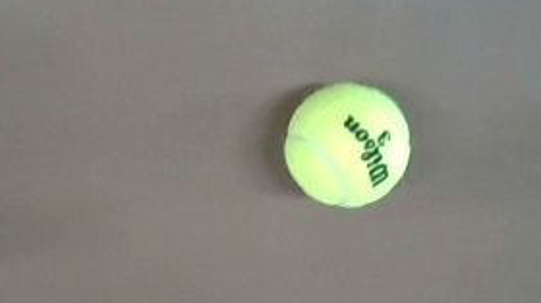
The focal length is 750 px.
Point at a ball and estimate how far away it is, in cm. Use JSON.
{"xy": [346, 145], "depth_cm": 38.9}
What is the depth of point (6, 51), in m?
0.42
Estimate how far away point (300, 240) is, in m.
0.47
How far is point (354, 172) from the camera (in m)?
0.39
